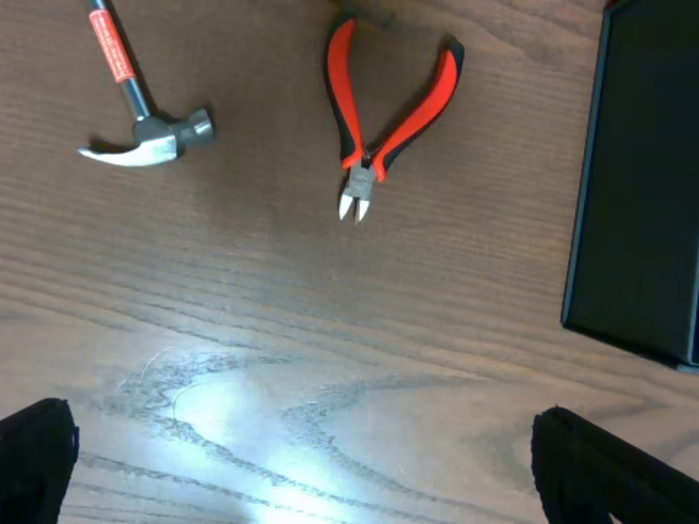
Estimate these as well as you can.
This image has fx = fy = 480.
If the camera swivels sideways, in which direction, right or left, is the small hammer near (x=163, y=137) lost before it is ever centred? -> right
Which side of the pliers near (x=367, y=165), left or right from the camera's view, is farther from the small hammer near (x=163, y=137) for a hand to reach in? -> right
